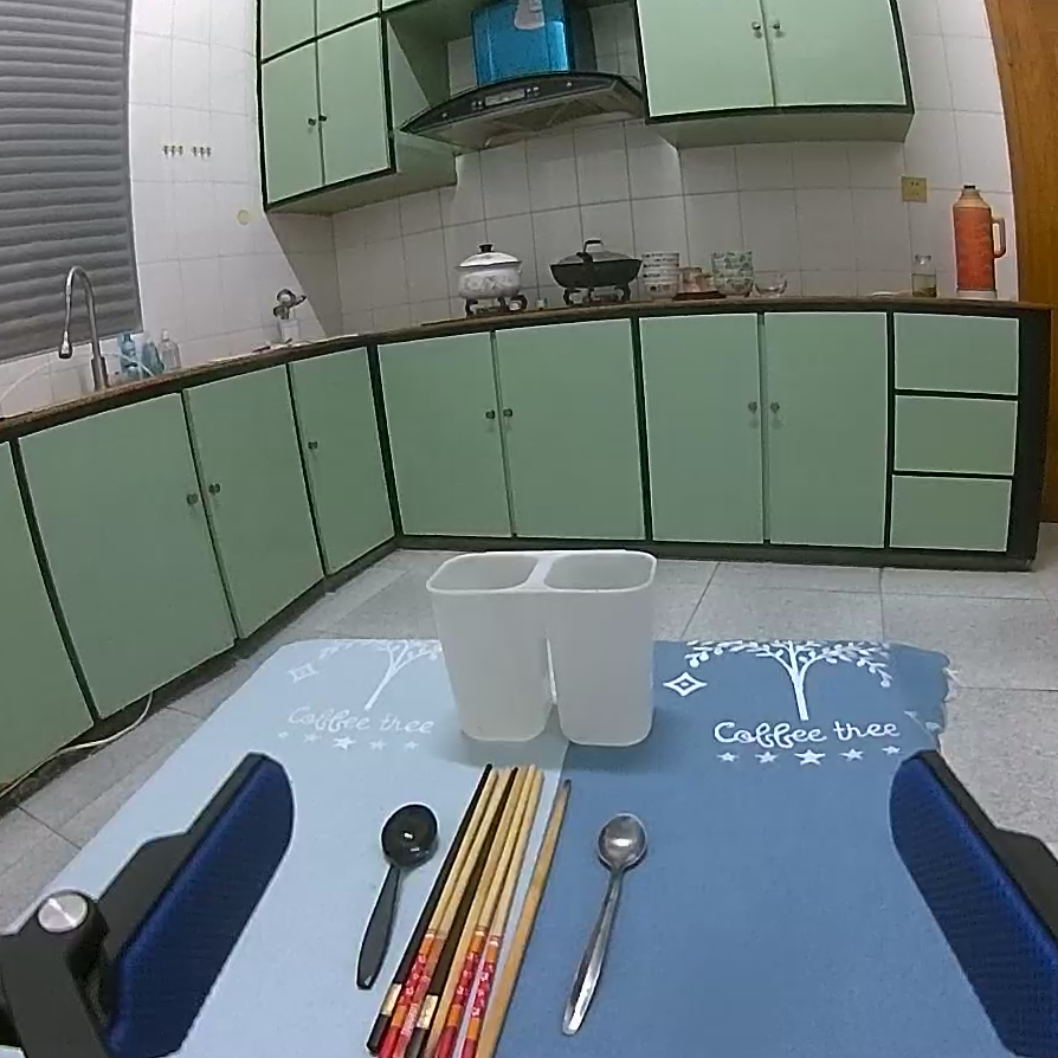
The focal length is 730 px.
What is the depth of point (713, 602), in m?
1.930
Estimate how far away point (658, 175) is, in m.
2.316
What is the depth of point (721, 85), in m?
1.757
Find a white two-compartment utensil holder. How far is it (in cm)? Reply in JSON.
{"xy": [508, 611], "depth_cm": 46.8}
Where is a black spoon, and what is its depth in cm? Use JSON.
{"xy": [410, 834], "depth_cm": 40.5}
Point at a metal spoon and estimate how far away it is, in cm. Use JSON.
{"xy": [620, 840], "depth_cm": 39.6}
